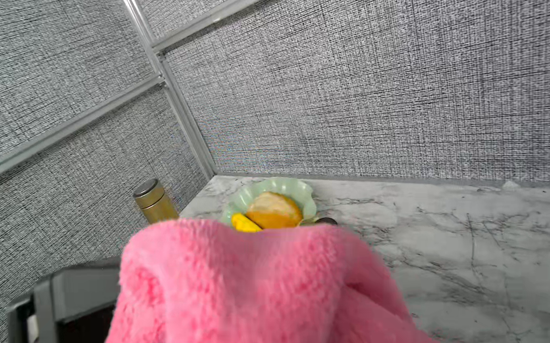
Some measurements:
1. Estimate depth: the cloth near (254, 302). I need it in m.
0.060
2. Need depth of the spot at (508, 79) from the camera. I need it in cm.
48.1
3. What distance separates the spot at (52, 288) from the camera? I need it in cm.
10.4
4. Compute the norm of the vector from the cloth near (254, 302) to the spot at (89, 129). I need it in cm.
78.5
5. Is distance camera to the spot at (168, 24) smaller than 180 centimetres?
Yes.
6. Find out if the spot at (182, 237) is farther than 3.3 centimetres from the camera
Yes.
